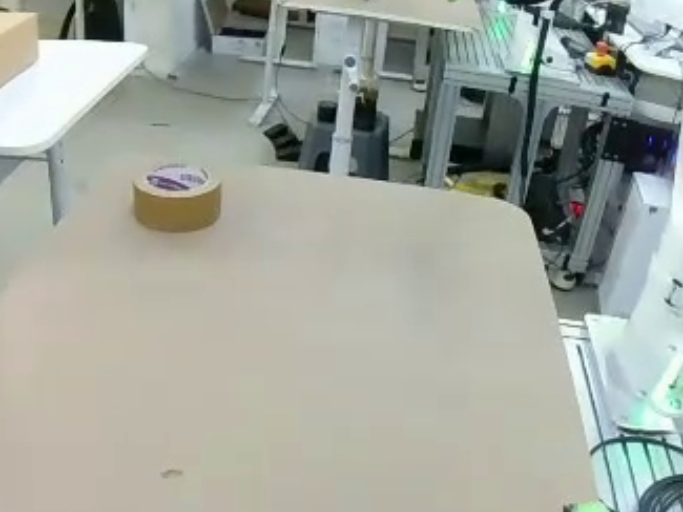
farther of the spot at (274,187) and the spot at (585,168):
the spot at (585,168)
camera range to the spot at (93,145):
333 cm
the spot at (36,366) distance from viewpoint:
66 cm
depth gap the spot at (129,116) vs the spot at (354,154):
107 cm
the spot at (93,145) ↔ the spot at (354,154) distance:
138 cm
